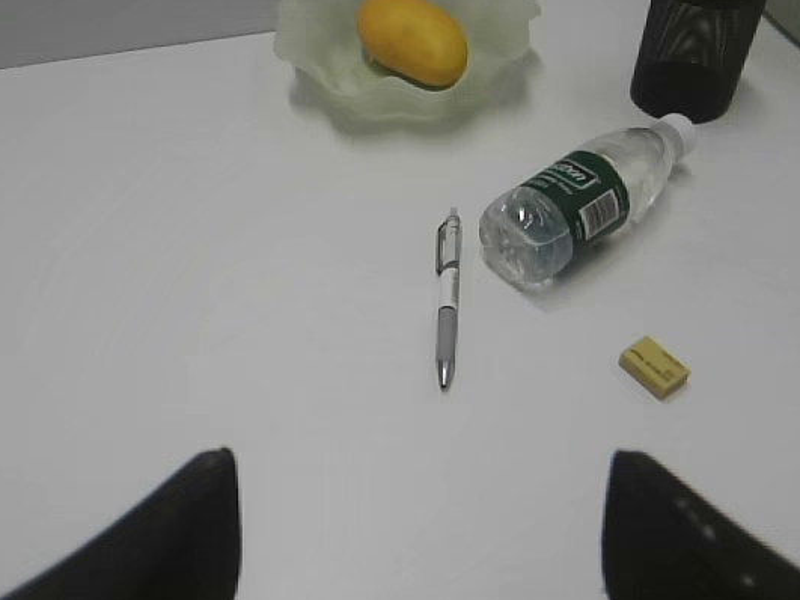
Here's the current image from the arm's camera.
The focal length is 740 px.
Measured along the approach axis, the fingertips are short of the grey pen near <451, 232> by thirty-eight centimetres.
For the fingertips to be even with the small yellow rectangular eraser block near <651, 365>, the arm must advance twenty-eight centimetres.
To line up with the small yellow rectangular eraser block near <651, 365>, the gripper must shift right.
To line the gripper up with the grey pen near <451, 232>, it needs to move three centimetres to the right.
